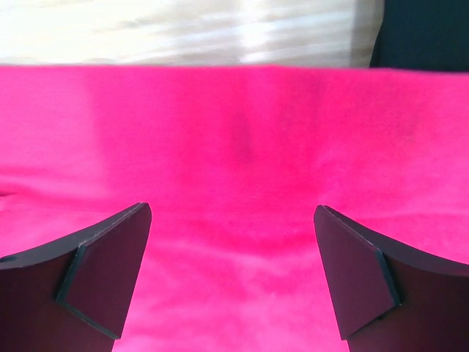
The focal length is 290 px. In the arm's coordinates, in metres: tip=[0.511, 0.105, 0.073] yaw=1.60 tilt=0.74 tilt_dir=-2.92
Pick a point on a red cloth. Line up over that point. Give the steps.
Red cloth: at (233, 153)
Where the gripper would land: (245, 188)
Error right in the image ≈ -0.008 m
Error up in the image ≈ 0.025 m
Image right, in the arm's axes = (cos(yaw), sin(yaw)) = (cos(1.60), sin(1.60)) = (-0.029, 1.000)
Image up, in the arm's axes = (-sin(yaw), cos(yaw)) = (-1.000, -0.029)
Move = error right × image right + error up × image up = -0.008 × (-0.029, 1.000) + 0.025 × (-1.000, -0.029) = (-0.025, -0.009) m
Target = tip + move = (0.511, 0.105) + (-0.025, -0.009) = (0.486, 0.096) m
Distance to move = √((-0.025)² + (-0.009)²) = 0.027 m
Already lined up (within 0.02 m)? 0.027 ≥ 0.02, so no
